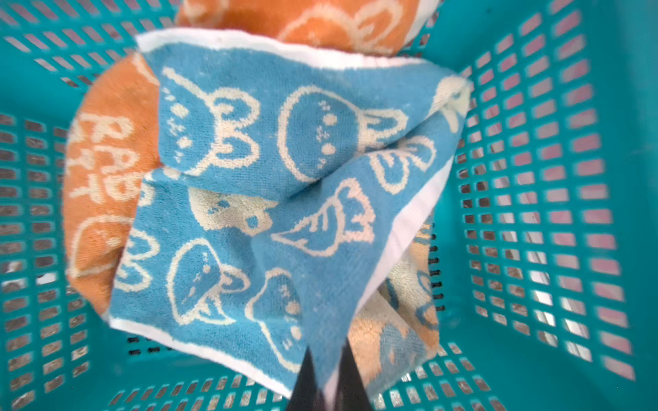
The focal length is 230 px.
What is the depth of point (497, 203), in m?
0.151
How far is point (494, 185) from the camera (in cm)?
15.2
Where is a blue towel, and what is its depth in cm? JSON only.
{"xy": [320, 136], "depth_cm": 12.3}
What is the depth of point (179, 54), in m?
0.110
